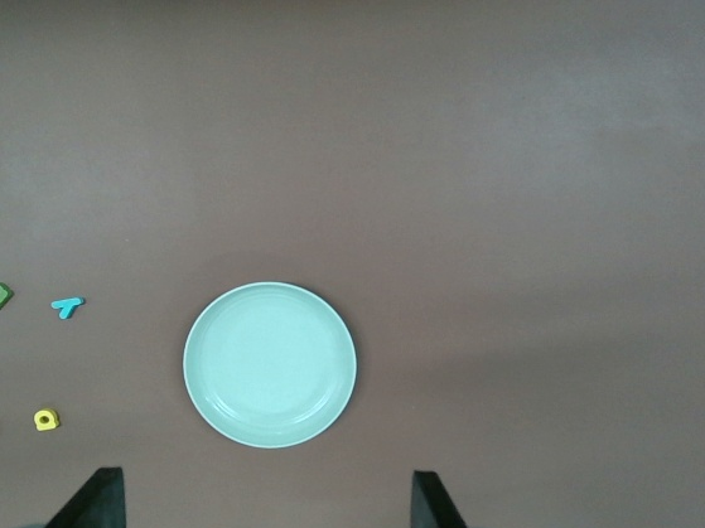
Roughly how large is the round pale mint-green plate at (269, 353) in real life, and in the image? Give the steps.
Real size: about 19.8 cm
Opposite edges: (184, 365), (356, 365)
Size in pixels = 356 - 184 = 172 px
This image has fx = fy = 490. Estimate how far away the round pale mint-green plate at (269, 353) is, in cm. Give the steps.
Depth = focal length * real size / size in pixels = 490 * 19.8 / 172 = 56.4 cm
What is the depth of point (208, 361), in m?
0.575
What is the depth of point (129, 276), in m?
0.569
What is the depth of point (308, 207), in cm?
55.6
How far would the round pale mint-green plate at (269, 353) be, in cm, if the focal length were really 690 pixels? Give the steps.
Depth = focal length * real size / size in pixels = 690 * 19.8 / 172 = 79.4 cm
